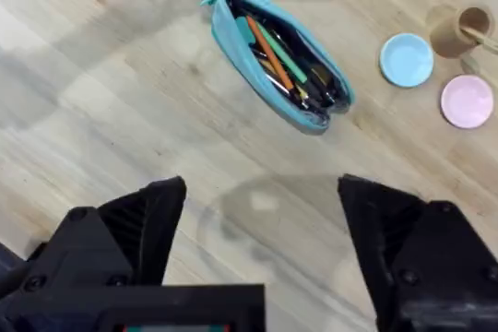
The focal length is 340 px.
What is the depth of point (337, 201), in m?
0.504
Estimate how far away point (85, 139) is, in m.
0.489
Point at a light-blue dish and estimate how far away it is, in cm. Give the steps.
Pixel: (406, 53)
Opposite edges: (407, 33), (407, 87)
Size in the image = 87 − 33 = 54 px
Actual size ≈ 7.9 cm
Depth = focal length × actual size / size in the image = 340 × 7.9 / 54 = 49.7 cm
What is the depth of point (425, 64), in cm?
49.7
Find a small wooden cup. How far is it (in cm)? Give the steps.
Pixel: (453, 42)
Opposite edges: (451, 17), (474, 47)
Size in the image = √((474 − 451)² + (47 − 17)²) = 38 px
Actual size ≈ 5.1 cm
Depth = focal length × actual size / size in the image = 340 × 5.1 / 38 = 45.6 cm
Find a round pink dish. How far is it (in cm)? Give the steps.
Pixel: (468, 93)
Opposite edges: (467, 75), (467, 128)
Size in the image = 128 − 75 = 53 px
Actual size ≈ 8.0 cm
Depth = focal length × actual size / size in the image = 340 × 8.0 / 53 = 51.3 cm
